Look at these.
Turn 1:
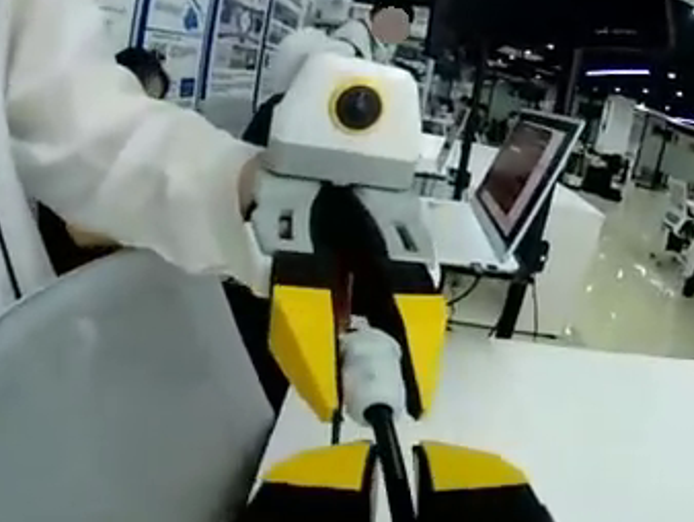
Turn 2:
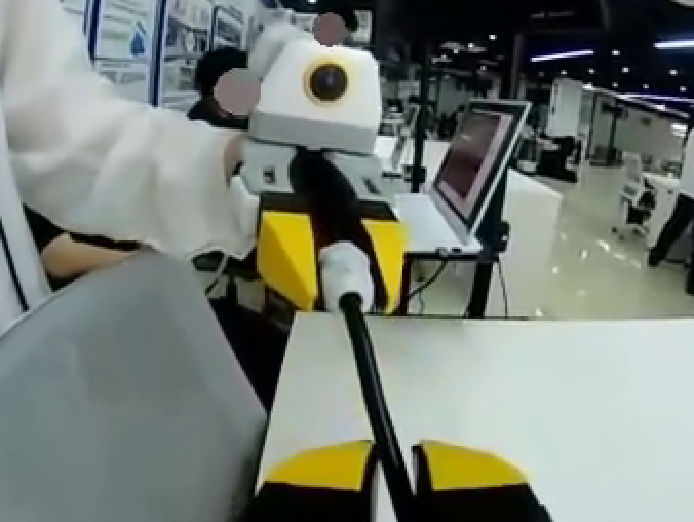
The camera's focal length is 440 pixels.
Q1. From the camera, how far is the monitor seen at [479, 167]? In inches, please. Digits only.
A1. 28.1

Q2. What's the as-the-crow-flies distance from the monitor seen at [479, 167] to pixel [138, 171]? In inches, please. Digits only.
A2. 22.4

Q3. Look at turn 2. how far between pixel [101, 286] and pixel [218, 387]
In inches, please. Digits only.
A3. 6.9

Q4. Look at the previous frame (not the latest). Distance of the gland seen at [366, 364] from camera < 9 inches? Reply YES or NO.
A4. YES

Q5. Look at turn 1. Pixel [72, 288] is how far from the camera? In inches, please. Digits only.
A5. 11.0

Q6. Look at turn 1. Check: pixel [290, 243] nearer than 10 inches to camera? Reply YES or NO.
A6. YES

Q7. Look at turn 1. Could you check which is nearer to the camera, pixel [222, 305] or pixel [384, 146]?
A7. pixel [384, 146]

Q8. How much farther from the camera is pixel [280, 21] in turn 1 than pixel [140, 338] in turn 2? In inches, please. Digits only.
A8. 115.5

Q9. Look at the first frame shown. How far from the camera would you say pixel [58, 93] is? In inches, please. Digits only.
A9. 10.5

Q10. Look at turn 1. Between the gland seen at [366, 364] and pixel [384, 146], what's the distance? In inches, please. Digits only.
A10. 4.7

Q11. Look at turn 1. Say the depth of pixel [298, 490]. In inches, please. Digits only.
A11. 3.3

